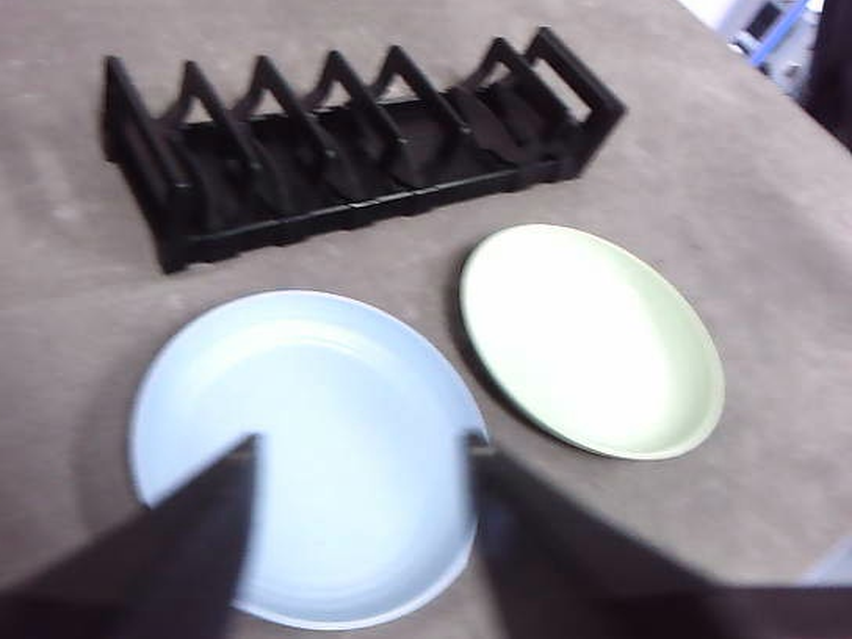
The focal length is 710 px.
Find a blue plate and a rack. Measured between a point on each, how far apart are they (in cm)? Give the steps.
Blue plate: at (303, 450), depth ≈ 40.7 cm
Rack: at (353, 146), depth ≈ 55.9 cm
Difference in the image plane ≈ 21.1 cm
Depth difference = 55.9 − 40.7 = 15.2 cm
Distance = √(difference in the image plane² + depth difference²) = √(21.1² + 15.2²) = 26.0 cm
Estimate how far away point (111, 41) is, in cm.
57.0
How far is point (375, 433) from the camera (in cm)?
42.6
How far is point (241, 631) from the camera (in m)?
0.342
